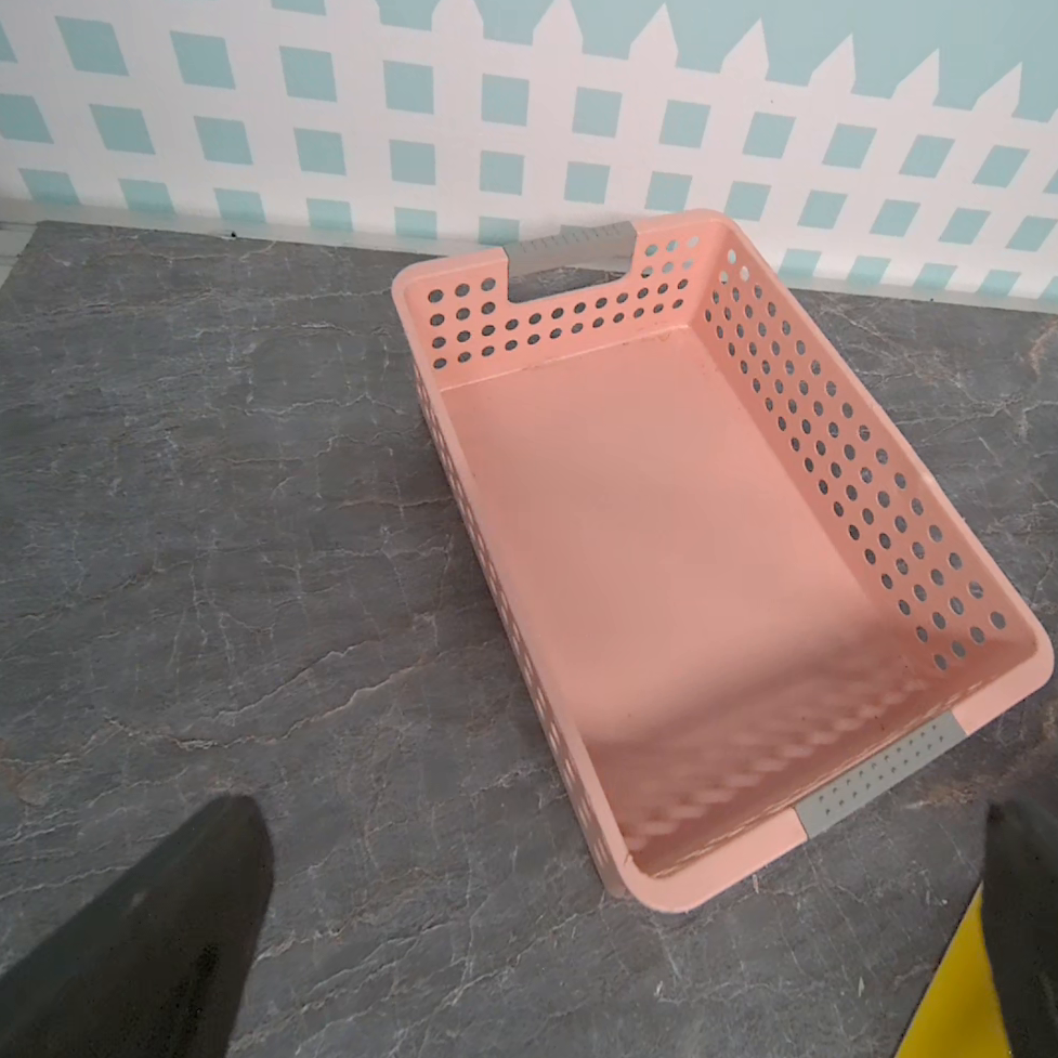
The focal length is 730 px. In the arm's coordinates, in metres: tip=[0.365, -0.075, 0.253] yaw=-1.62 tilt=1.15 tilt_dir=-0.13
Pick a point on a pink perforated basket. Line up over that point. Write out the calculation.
Pink perforated basket: at (767, 621)
Going straight down, the gripper lands at: (504, 989)
Offset right in the image: about 0.125 m
Offset up in the image: about 0.148 m
Image right, in the arm's axes = (cos(yaw), sin(yaw)) = (cos(-1.62), sin(-1.62)) = (-0.049, -0.999)
Image up, in the arm's axes = (-sin(yaw), cos(yaw)) = (0.999, -0.049)
Move = offset right * image right + offset up * image up = 0.125 * (-0.049, -0.999) + 0.148 * (0.999, -0.049) = (0.142, -0.132) m
Target = tip + move = (0.365, -0.075) + (0.142, -0.132) = (0.507, -0.207) m
Distance to move = sqrt(0.142^2 + (-0.132)^2) = 0.194 m
Lined up already (within 0.02 m)? 0.194 >= 0.02, so no
